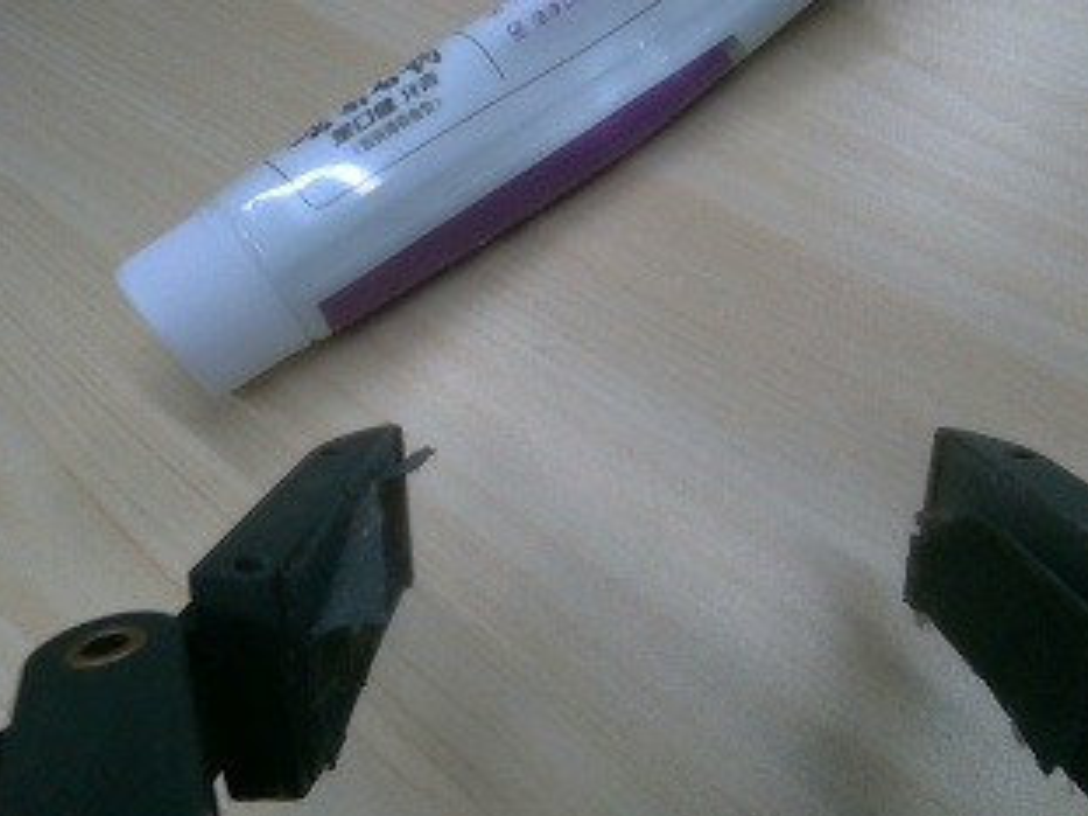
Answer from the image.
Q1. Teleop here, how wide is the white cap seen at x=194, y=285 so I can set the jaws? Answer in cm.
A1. 1.9cm

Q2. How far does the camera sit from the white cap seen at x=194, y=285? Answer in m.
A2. 0.124m

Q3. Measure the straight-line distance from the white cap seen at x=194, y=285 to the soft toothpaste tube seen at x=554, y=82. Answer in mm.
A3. 75mm

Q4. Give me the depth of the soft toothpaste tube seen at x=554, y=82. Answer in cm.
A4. 14.5cm

